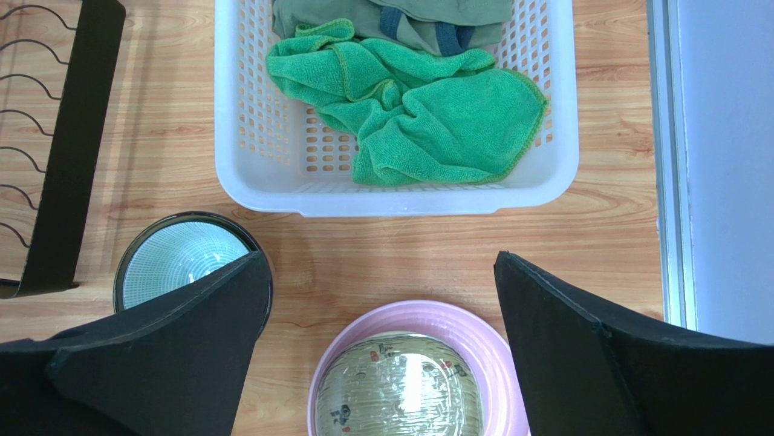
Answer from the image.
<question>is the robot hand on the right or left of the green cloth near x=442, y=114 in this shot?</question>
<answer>left</answer>
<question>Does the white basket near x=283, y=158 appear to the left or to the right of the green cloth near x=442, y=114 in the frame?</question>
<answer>left</answer>
